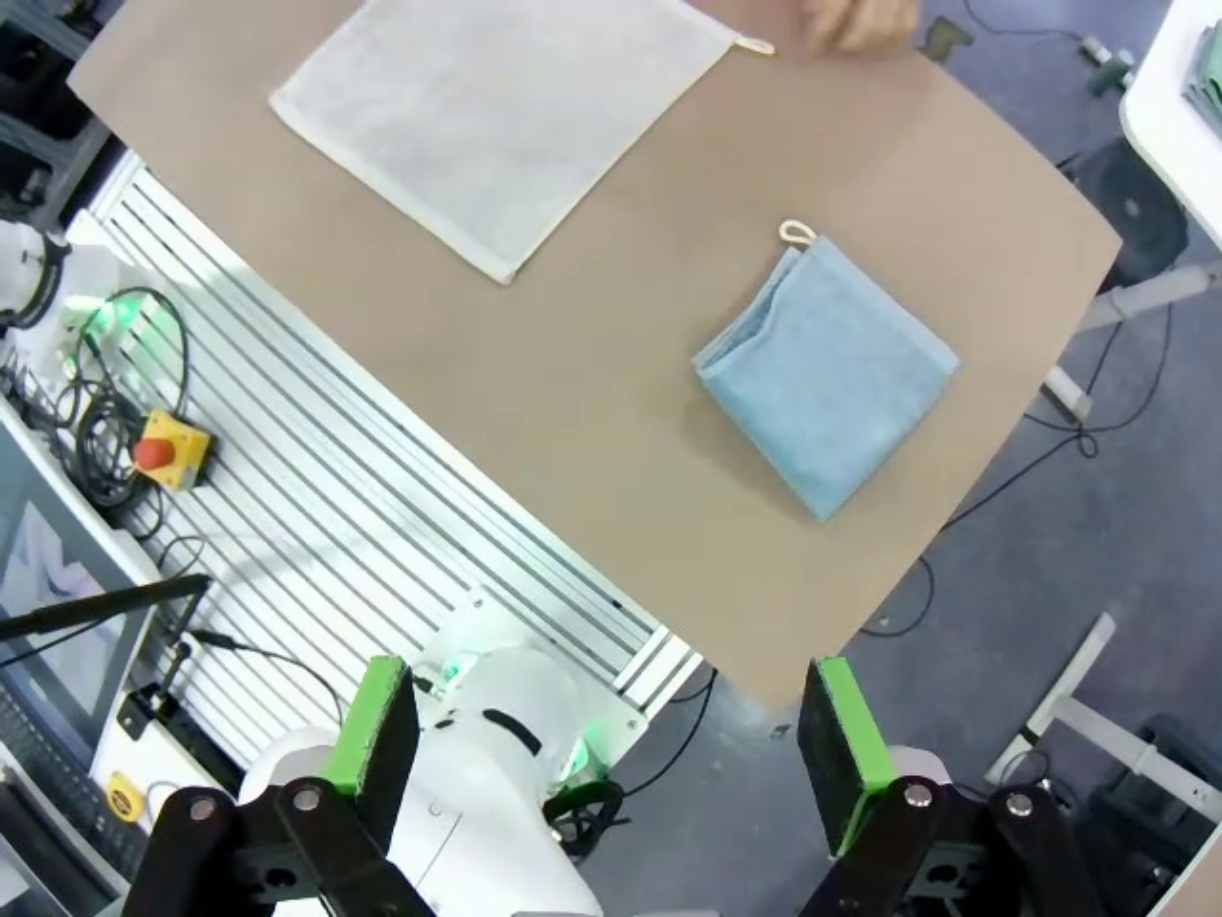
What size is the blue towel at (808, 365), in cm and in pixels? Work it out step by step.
Real size ≈ 16.9 cm
Opposite edges: (745, 310), (897, 444)
Size in pixels = sqrt((897 - 745)^2 + (444 - 310)^2) = 203 px
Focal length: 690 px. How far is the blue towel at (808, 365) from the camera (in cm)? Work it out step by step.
Depth = focal length * real size / size in pixels = 690 * 16.9 / 203 = 57.4 cm
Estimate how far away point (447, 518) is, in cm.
73.0
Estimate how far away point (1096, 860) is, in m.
1.363
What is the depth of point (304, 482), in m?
0.742
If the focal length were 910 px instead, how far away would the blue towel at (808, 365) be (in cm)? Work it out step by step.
Depth = focal length * real size / size in pixels = 910 * 16.9 / 203 = 75.8 cm
